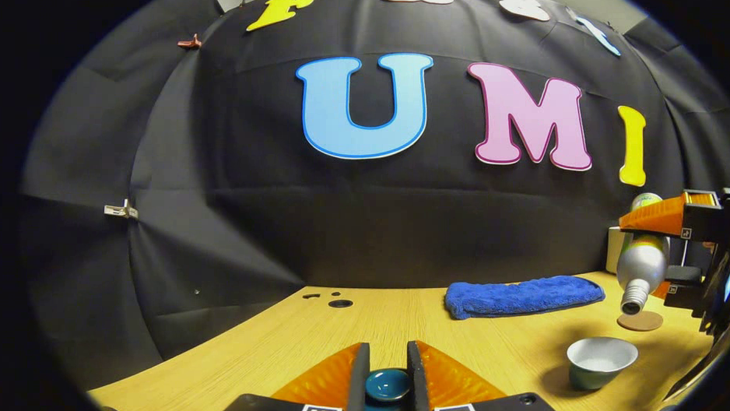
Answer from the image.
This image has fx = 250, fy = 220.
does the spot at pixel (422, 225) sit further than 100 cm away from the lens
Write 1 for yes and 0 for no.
0
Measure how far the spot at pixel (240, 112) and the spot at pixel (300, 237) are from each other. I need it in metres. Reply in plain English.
The real-world distance between the spot at pixel (240, 112) and the spot at pixel (300, 237) is approximately 0.413 m.
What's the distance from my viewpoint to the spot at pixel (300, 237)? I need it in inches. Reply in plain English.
Seen from the camera, the spot at pixel (300, 237) lies at a depth of 23.8 in.
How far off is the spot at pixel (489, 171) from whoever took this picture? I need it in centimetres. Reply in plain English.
From where the picture was taken, the spot at pixel (489, 171) is about 53.2 cm away.
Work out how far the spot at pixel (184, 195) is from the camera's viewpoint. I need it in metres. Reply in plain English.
The spot at pixel (184, 195) appears at a camera distance of 0.519 m.
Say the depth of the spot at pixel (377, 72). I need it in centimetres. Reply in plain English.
The spot at pixel (377, 72) lies at roughly 53.3 cm from the camera.
